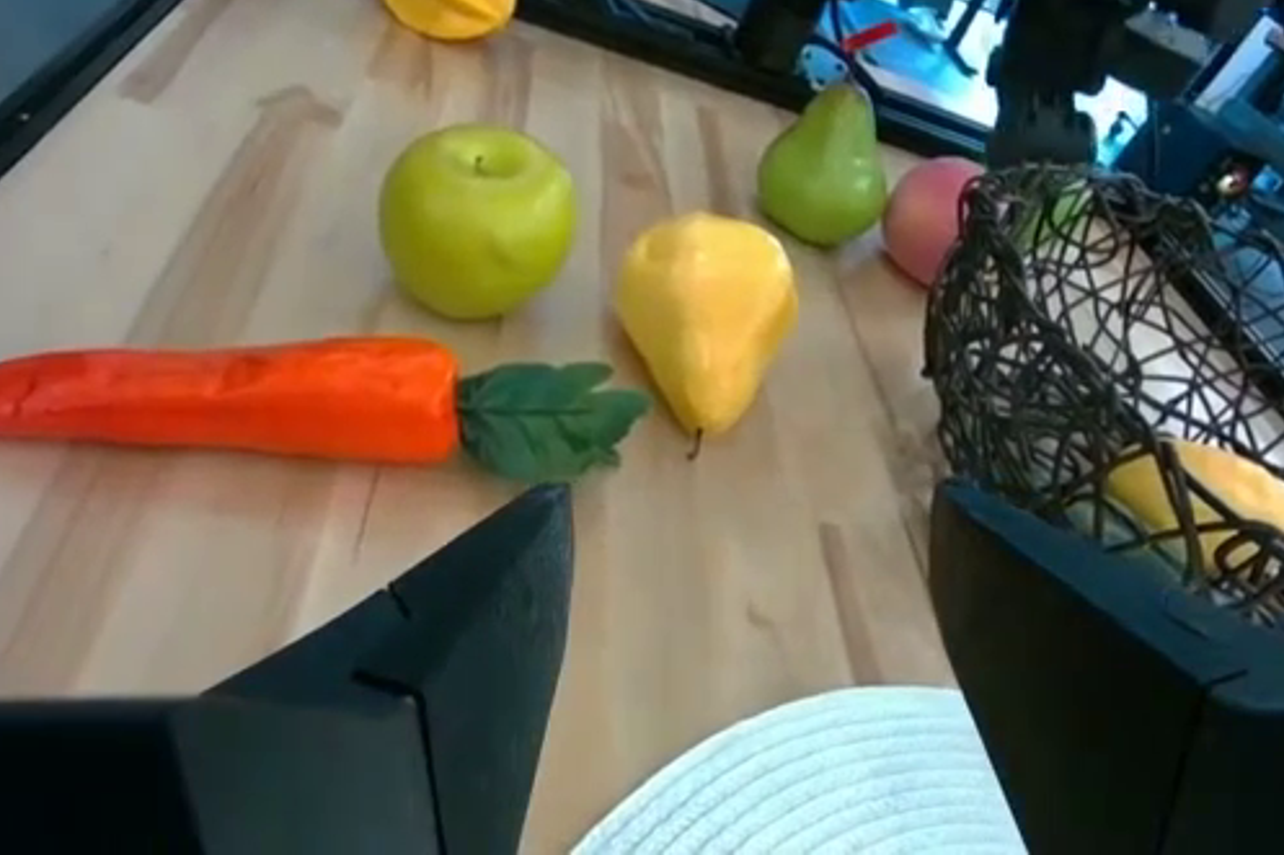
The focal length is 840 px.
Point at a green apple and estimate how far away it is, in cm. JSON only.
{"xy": [479, 187], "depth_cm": 30.8}
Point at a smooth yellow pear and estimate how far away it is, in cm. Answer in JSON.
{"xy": [704, 288], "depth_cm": 33.4}
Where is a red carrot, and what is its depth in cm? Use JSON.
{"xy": [337, 399], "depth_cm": 25.4}
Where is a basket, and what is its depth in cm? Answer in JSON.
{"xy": [1135, 329], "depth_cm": 60.8}
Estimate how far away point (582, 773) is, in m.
0.232
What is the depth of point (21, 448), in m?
0.238
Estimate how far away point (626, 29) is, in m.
0.612
